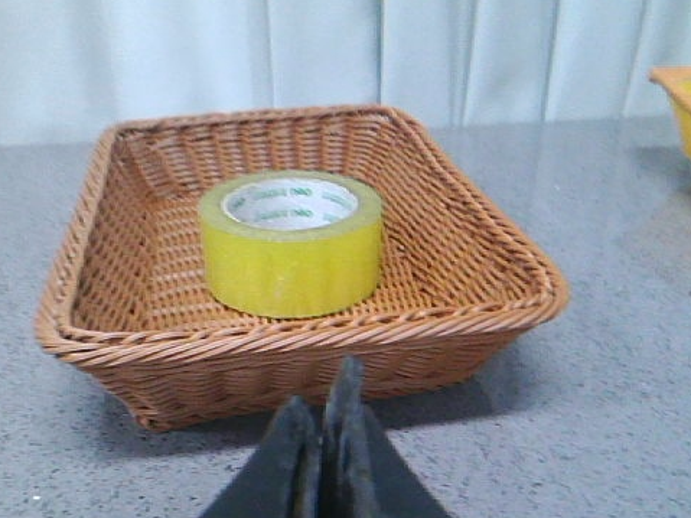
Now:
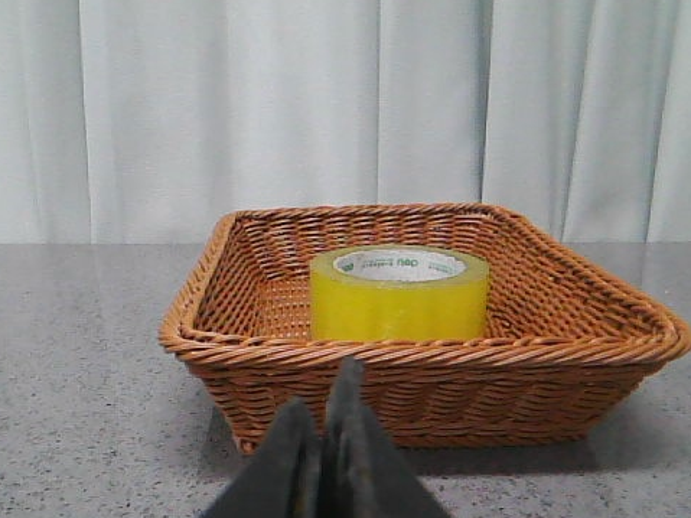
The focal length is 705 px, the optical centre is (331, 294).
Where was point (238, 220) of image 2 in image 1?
[120, 134]
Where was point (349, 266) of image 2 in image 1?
[240, 201]
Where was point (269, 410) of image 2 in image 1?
[161, 394]
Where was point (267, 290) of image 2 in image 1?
[159, 213]
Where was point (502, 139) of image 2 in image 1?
[401, 18]
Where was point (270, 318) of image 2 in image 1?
[163, 251]
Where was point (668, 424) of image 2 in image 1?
[546, 356]
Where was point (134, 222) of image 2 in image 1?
[7, 122]
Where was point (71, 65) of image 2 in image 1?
out of view
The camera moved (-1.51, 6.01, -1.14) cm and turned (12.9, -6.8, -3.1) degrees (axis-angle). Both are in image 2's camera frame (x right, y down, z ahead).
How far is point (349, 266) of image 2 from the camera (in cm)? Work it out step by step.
Match in image 1: (240, 201)
Lens distortion: small
With the camera's turn undone = (240, 201) rotated by (-12.9, 6.8, 3.1) degrees = (326, 358)
Disparity in y = 358 - 266 = 92 px
Pixels from centre = 358 - 294 = 64 px
Depth = (focal length * move down - pixels from centre * move ahead) / disparity = (705 * 6.01 - 64 * (-1.14)) / 92 = (4237.05 - (-72.96)) / 92 = 4310.01 / 92 = 46.8 cm
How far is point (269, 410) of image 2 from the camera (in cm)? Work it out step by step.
Match in image 1: (161, 394)
Lens distortion: small
With the camera's turn undone = (161, 394) rotated by (-12.9, 6.8, 3.1) degrees = (231, 552)
Disparity in y = 552 - 410 = 142 px
Pixels from centre = 552 - 294 = 258 px
Depth = (focal length * move down - pixels from centre * move ahead) / disparity = (705 * 6.01 - 258 * (-1.14)) / 142 = (4237.05 - (-294.12)) / 142 = 4531.17 / 142 = 31.9 cm
